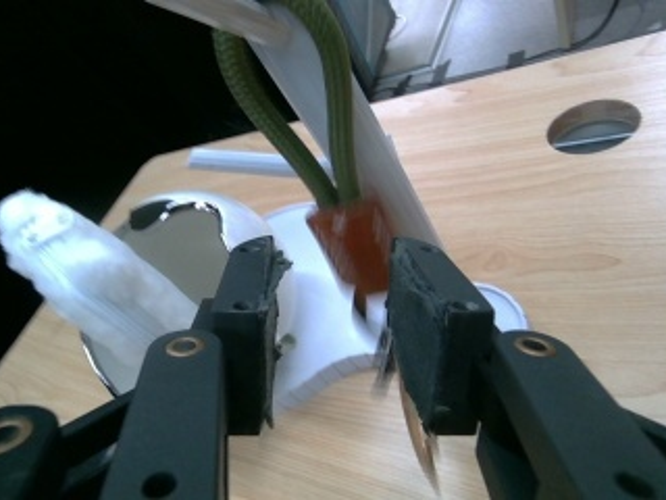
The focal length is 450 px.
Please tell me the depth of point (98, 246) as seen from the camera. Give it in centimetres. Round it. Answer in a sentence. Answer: From where the picture was taken, point (98, 246) is about 18 cm away.
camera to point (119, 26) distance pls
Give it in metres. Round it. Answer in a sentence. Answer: The distance between the lens and point (119, 26) is 1.22 m.
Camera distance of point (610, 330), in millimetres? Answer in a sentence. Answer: In this image, the depth of point (610, 330) is roughly 217 mm.
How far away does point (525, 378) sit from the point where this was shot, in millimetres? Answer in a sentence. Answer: From the lens, point (525, 378) is about 66 mm away.
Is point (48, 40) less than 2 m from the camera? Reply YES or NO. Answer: YES.
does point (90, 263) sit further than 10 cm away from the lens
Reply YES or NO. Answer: YES.
